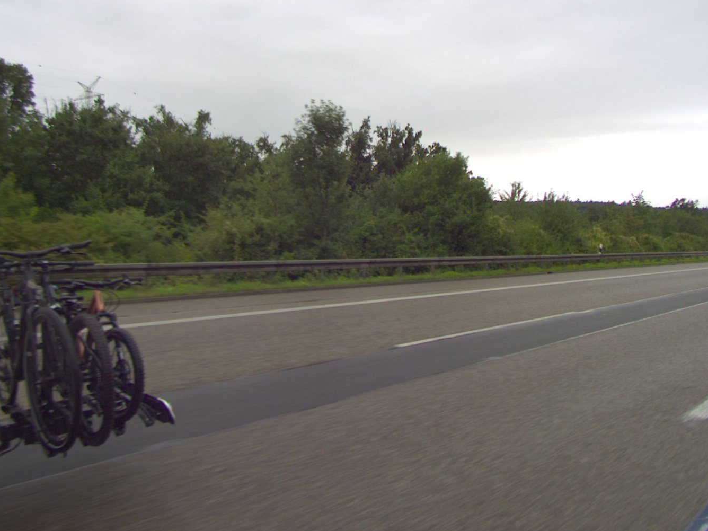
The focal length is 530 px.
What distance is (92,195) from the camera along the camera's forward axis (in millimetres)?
36529

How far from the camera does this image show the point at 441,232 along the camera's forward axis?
26.7 m

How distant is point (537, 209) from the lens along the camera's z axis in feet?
135

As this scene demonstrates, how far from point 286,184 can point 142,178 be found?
18.3 metres

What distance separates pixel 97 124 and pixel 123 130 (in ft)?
6.75

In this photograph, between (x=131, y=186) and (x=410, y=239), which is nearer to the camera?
(x=410, y=239)

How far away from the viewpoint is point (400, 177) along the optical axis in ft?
91.4

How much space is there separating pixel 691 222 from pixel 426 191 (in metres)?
59.4

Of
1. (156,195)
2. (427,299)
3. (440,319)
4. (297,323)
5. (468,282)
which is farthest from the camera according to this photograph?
(156,195)

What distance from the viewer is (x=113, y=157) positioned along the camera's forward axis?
134ft

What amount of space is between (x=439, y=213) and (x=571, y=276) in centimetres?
643

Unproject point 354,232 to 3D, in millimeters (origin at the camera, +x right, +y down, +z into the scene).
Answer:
(-21, -1515, 25167)

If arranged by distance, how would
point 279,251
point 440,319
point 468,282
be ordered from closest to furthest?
point 440,319, point 468,282, point 279,251

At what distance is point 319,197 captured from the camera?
73.5 feet

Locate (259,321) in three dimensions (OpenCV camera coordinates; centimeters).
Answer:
(-171, 98, 941)

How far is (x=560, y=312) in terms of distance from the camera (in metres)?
11.6

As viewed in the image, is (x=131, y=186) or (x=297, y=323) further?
(x=131, y=186)

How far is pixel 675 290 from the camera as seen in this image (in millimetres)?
17440

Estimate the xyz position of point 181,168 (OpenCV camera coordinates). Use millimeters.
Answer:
(-15065, -8125, 44430)

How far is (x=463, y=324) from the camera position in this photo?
31.8 feet

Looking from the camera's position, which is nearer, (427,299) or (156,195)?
(427,299)

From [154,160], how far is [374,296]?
3626 centimetres

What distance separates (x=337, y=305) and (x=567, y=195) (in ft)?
107
